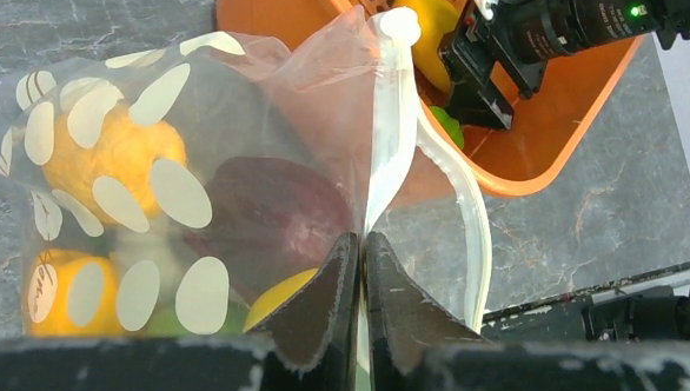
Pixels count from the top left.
Operator: Is the spot at pixel column 154, row 180 at a shallower depth than the white zipper strip at column 397, row 121?
Robot: nope
Operator: Quick one: depth of the spot at pixel column 170, row 67?
Robot: 22.9 cm
Operator: closest to cam between the spot at pixel column 638, row 194 and the spot at pixel column 544, row 44?
Robot: the spot at pixel column 544, row 44
Operator: Distance of the spot at pixel column 517, row 112 from the lens?
Robot: 45.7 cm
